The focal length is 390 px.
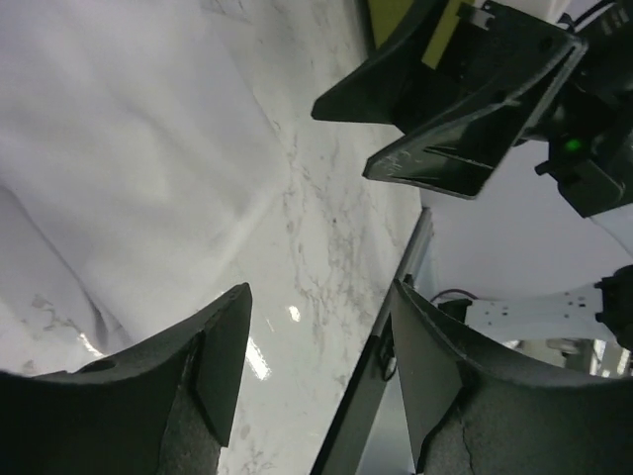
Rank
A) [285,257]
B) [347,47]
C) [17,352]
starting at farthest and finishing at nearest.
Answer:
[347,47], [285,257], [17,352]

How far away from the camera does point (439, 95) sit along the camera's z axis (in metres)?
0.271

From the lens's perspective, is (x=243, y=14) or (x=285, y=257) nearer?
(x=243, y=14)

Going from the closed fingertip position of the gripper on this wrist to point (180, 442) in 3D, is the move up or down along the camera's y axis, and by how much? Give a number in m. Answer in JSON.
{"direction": "down", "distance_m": 0.023}

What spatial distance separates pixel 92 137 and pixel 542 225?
0.850 meters

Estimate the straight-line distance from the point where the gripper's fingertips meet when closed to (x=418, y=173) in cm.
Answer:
11.7

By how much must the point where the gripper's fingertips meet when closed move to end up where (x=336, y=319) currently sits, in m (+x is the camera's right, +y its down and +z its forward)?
(0.021, 0.085, 0.354)

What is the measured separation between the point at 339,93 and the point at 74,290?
0.659 feet

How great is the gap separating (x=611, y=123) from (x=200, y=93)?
29.9cm

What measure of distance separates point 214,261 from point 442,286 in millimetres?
879

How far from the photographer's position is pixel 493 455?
0.064 meters

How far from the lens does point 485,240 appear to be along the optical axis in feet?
2.965

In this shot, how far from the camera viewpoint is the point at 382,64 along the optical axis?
263 mm

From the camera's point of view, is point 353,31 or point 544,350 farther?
point 544,350

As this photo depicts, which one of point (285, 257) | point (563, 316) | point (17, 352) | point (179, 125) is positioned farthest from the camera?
point (563, 316)

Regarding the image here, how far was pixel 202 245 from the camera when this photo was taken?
0.874 feet

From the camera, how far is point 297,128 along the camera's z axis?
386mm

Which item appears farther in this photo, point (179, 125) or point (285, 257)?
point (285, 257)

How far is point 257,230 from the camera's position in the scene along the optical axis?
343mm

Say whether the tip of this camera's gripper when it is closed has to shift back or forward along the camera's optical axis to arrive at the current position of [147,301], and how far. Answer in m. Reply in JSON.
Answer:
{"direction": "forward", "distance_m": 0.082}

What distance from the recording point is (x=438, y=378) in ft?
0.286

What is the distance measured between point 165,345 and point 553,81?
226 mm

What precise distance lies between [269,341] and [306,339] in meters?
0.073

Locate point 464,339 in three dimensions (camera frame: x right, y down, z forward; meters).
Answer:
(0.033, 0.024, 0.091)

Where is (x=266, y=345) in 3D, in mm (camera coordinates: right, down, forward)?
(-53, 102, 370)

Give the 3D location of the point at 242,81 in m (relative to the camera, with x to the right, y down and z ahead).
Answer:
(-0.063, -0.126, 0.309)

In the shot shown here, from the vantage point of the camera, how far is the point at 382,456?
2.340 feet
